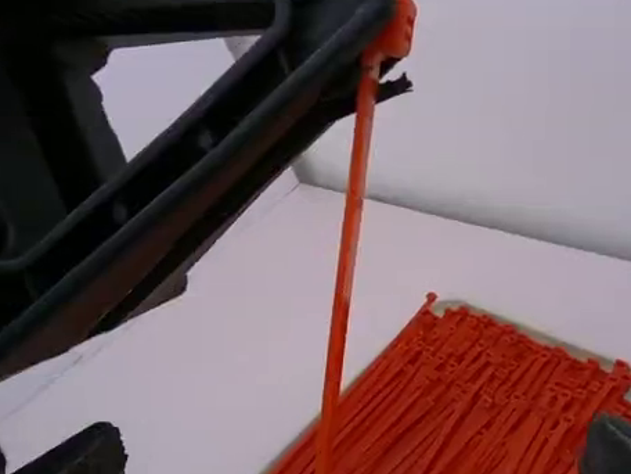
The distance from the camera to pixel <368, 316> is 22.7 in.
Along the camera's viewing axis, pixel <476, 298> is 20.9 in out.
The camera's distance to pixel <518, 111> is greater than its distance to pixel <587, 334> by 2.9 in.
